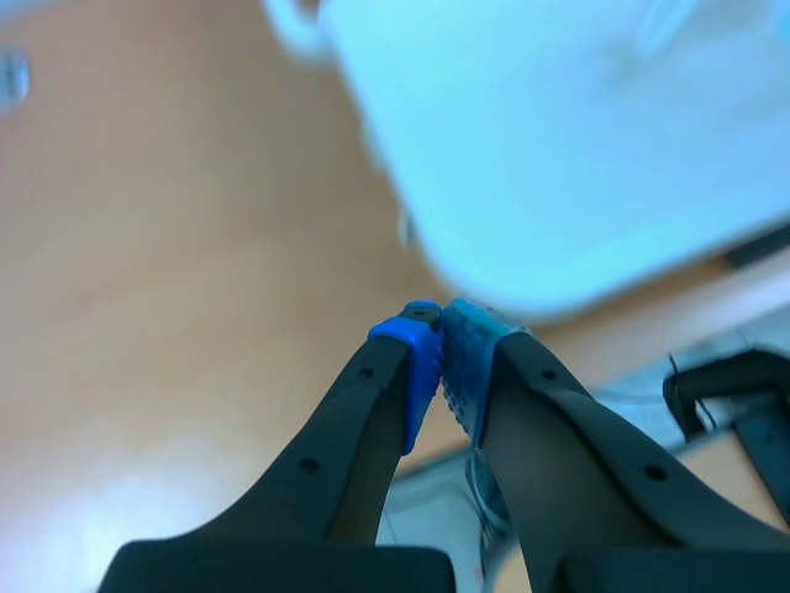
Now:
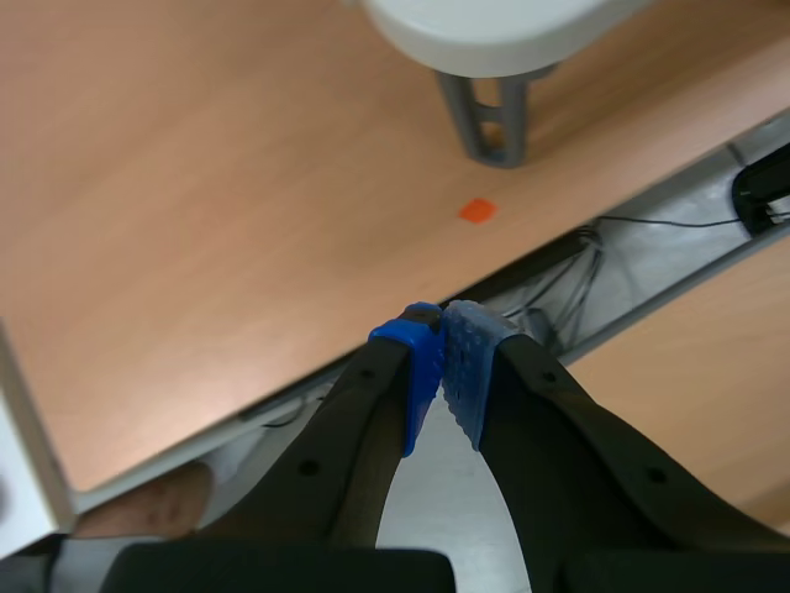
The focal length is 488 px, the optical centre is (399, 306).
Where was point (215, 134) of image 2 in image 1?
[224, 301]
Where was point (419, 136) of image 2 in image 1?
hidden
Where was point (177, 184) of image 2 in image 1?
[178, 341]
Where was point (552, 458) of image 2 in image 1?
on the gripper
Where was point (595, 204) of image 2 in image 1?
hidden
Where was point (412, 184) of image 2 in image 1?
hidden
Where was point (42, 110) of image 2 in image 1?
[60, 256]
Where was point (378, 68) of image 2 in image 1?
[379, 270]
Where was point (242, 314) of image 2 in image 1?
[221, 475]
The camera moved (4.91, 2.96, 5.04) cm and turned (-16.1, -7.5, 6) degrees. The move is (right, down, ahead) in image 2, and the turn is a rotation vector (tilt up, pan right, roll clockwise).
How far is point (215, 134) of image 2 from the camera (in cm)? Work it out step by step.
Match in image 1: (224, 301)
Lens distortion: small
Corrected for the turn = (224, 301) rotated by (16.1, 7.5, -6) degrees = (282, 178)
Parallax in x = 282 - 215 = 67 px
Pixels from centre = 282 - 399 = -117 px
Depth = (focal length · move right - pixels from centre · move ahead) / parallax = (488 · 4.91 - (-117) · 5.04) / 67 = (2396.08 - (-589.68)) / 67 = 2985.76 / 67 = 44.6 cm
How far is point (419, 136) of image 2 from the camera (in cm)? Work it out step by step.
Match in image 1: hidden, so can't triangulate
Depth ≈ 39.9 cm
